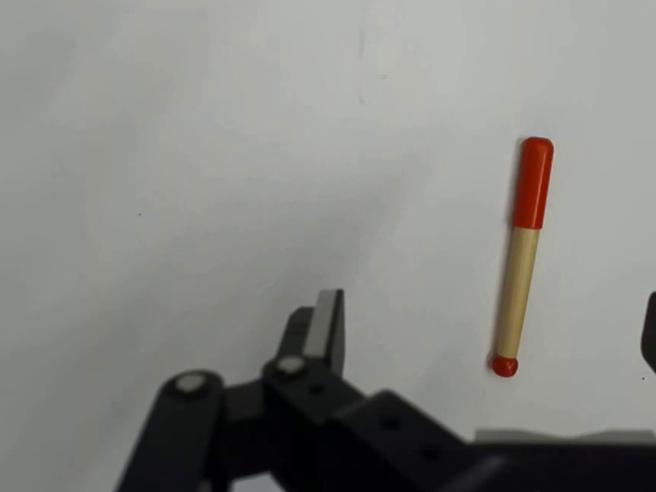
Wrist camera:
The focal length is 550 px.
Input: How far does the spot at (111, 430) lie from the point of view of this shot in cm? Round it. Format: JSON
Output: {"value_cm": 27}
Input: Of the spot at (250, 387) and the spot at (373, 191), which is a longer way from the camera? Format: JSON
Output: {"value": "spot at (373, 191)"}
Input: Estimate depth: the spot at (340, 237). Measure in cm. Round it. Format: JSON
Output: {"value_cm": 28}
